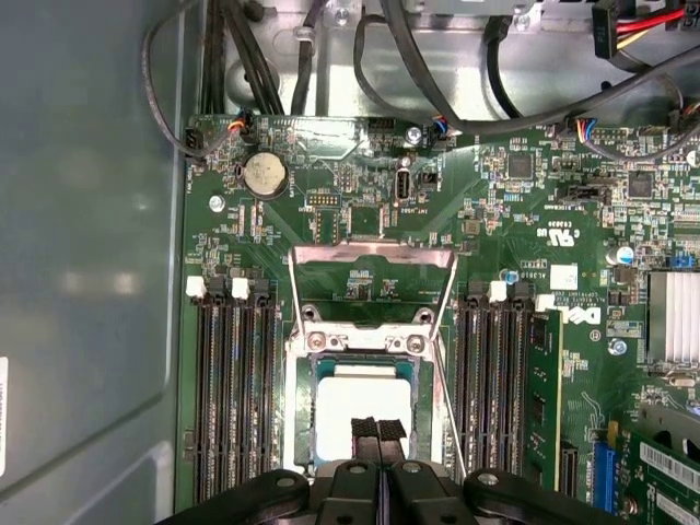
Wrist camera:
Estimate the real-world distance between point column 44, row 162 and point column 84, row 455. about 9 centimeters
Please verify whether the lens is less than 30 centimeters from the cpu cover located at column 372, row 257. yep
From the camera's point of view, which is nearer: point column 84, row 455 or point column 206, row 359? point column 84, row 455
